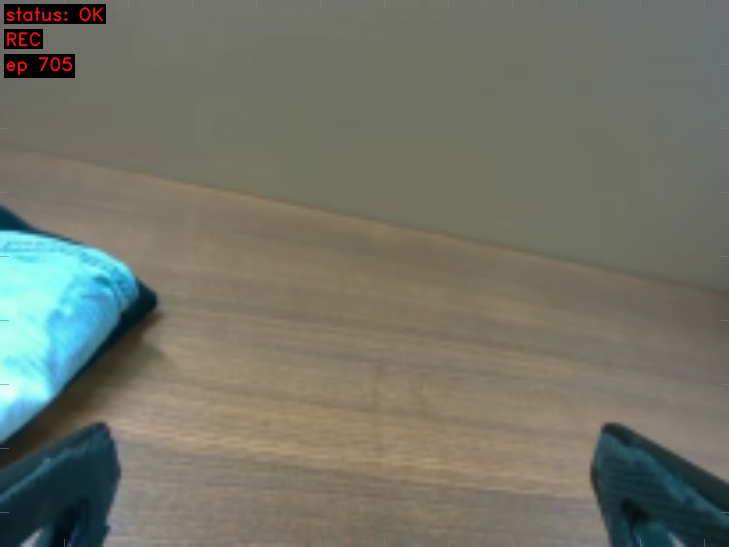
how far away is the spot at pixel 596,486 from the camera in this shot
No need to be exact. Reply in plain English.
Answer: The depth is 10 cm.
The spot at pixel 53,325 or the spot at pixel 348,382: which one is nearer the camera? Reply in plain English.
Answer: The closer one is the spot at pixel 53,325.
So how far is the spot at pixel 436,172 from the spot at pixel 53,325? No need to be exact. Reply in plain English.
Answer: ~45 cm
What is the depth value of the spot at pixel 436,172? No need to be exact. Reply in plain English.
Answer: Around 60 cm.
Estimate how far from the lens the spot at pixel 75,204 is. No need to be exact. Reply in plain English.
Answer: 49 cm, roughly.
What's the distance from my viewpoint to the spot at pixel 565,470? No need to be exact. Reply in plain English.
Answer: The depth is 34 cm.
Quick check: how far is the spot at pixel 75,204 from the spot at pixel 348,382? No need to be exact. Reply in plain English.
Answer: roughly 34 cm
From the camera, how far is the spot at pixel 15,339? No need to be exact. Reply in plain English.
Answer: About 26 cm.
